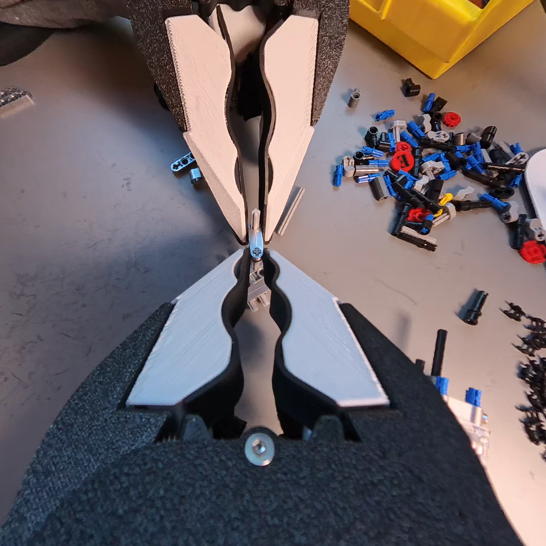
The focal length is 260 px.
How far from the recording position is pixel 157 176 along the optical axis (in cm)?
19.3

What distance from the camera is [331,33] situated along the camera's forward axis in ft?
0.399

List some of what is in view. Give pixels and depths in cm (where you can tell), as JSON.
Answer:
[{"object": "small grey connector", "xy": [256, 249]}, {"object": "desk", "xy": [64, 237], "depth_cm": 17.5}, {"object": "yellow bin", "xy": [421, 24], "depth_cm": 19.6}]

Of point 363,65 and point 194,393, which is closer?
point 194,393

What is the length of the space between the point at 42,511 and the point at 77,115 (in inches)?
10.17

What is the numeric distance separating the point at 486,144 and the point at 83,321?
309 mm

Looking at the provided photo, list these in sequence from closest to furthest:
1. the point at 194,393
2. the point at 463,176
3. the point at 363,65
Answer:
the point at 194,393 → the point at 463,176 → the point at 363,65

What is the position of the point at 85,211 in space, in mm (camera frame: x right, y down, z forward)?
(-134, -44, 181)

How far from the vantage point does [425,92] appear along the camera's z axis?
0.745 ft

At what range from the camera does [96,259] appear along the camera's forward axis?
172mm

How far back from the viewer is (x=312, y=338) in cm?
8.2

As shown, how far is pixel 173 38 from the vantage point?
11.0 centimetres

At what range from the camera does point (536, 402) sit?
0.159 metres

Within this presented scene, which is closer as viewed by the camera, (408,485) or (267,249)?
(408,485)

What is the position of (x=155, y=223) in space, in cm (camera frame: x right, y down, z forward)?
(-8.3, -3.4, 18.2)

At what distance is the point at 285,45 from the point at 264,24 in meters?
0.025

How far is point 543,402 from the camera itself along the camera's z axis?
0.160 meters

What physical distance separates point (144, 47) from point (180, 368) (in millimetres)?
129
